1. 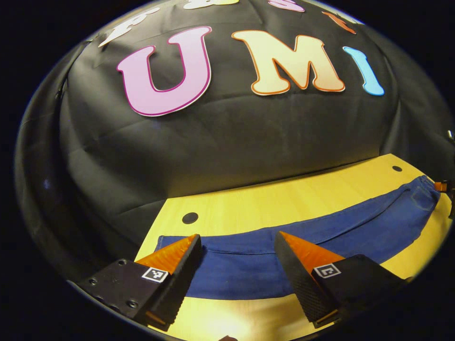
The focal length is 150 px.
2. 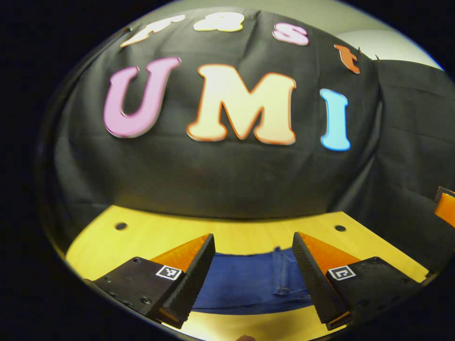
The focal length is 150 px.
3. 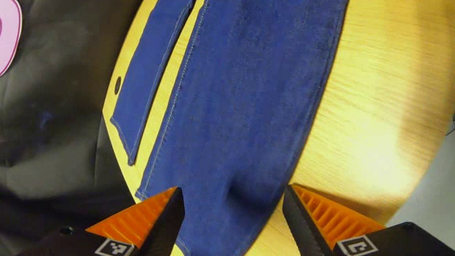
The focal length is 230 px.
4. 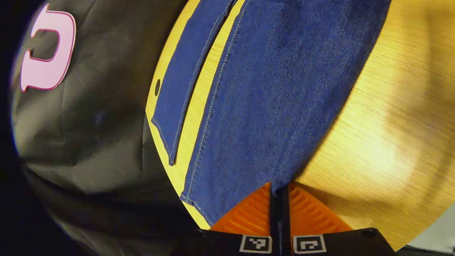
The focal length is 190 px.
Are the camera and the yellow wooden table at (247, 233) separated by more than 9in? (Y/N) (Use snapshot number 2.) Y
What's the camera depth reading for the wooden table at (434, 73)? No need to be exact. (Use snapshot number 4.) 2in
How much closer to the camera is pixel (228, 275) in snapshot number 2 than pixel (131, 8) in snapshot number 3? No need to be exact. 13in
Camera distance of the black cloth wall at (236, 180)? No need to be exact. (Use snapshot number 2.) 20in
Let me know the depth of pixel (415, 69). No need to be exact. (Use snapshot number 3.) 3in
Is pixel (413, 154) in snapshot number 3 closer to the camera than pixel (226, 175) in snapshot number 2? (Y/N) Y
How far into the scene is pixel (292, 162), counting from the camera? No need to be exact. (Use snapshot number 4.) 5in
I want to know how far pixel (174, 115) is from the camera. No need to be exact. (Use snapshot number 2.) 16in
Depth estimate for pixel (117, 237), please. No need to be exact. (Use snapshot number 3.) 3in
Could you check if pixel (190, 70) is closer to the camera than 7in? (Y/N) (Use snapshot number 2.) N
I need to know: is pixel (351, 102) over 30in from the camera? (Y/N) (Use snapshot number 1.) N
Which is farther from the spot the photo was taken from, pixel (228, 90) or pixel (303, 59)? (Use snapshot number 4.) pixel (228, 90)
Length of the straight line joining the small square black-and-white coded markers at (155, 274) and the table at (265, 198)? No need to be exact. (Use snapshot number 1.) 17in
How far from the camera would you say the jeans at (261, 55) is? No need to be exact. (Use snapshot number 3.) 7in
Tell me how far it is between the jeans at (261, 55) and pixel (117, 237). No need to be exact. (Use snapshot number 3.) 7in
